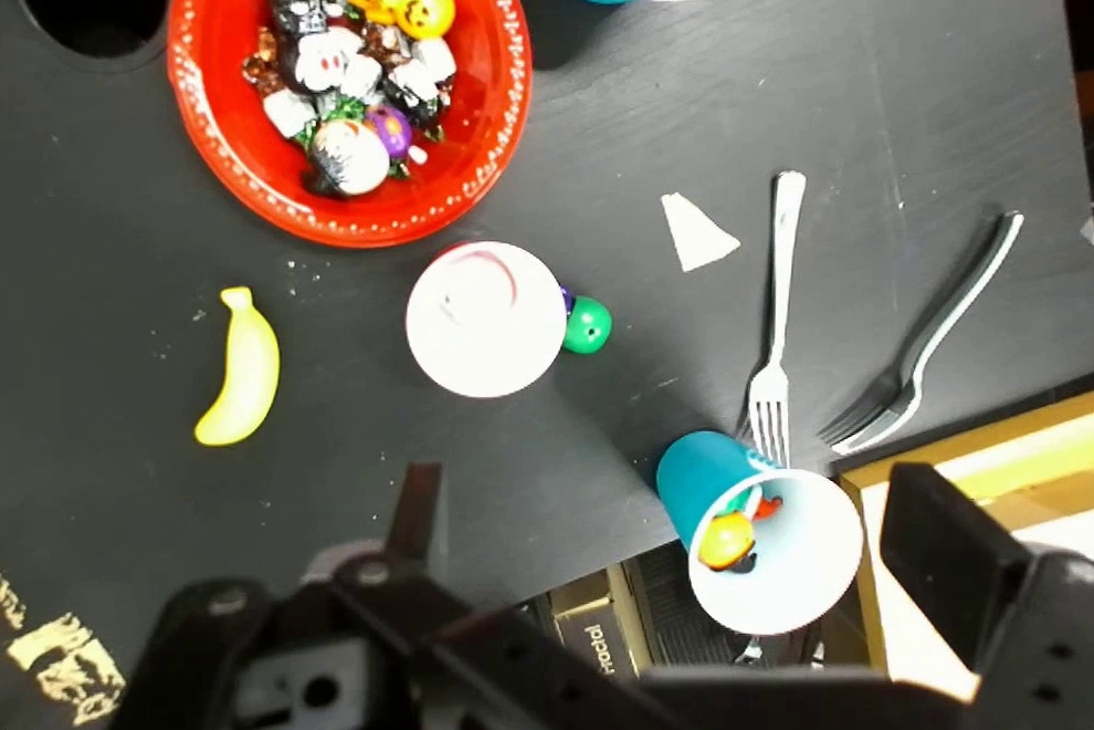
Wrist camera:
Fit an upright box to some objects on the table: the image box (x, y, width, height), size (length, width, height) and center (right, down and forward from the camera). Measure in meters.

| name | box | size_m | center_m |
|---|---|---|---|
| yellow toy banana | [194, 286, 86, 160] | [0.093, 0.039, 0.028] | [-0.177, 0.003, 0.467] |

